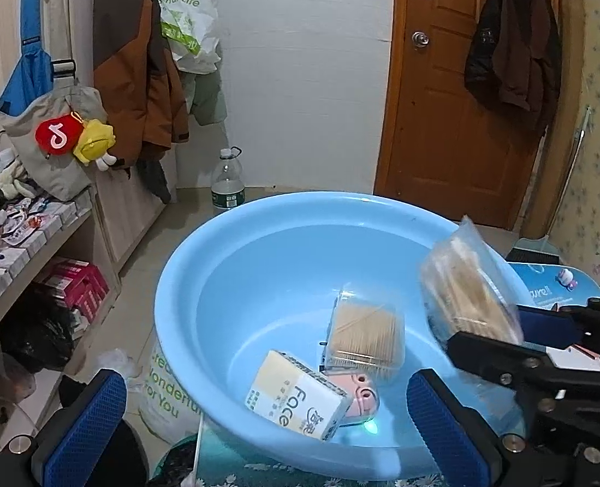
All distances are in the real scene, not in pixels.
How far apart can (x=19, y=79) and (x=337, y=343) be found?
0.967 metres

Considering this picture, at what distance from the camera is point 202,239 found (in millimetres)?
239

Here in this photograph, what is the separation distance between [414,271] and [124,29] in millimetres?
873

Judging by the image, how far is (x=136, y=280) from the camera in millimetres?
1154

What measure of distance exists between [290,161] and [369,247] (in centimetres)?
134.5

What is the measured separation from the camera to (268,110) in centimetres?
144.8

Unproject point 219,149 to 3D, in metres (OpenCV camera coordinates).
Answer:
(-0.376, -0.460, 1.542)

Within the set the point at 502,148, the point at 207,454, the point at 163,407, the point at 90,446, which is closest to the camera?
the point at 90,446

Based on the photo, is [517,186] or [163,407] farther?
[517,186]

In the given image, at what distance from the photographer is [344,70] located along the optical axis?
134.0 cm

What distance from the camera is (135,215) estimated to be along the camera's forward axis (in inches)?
45.57

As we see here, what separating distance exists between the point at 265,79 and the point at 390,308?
134.7 cm

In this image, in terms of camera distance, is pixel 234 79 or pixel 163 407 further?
pixel 234 79

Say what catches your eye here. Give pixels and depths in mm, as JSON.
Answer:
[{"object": "basin", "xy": [201, 276], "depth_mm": 227}]

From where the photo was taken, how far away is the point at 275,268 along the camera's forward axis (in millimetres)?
294

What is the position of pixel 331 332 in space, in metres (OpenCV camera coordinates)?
(0.028, 0.076, 0.281)

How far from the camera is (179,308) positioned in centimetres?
18.3

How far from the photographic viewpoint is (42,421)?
591mm
